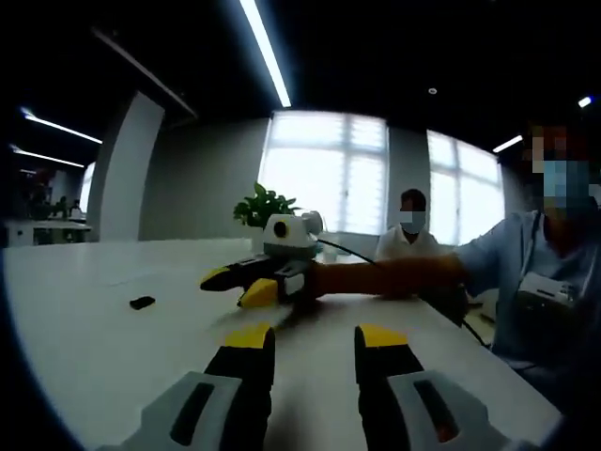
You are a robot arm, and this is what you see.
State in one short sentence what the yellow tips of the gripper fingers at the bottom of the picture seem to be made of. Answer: The yellow tips seem to be made of plastic or rubber.
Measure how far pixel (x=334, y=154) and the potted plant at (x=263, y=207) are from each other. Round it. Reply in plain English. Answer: About 182 cm.
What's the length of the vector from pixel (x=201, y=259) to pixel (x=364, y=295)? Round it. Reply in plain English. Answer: Approximately 51 cm.
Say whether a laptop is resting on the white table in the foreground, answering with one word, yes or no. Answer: No
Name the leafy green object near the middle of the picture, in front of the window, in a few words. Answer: A leafy green plant
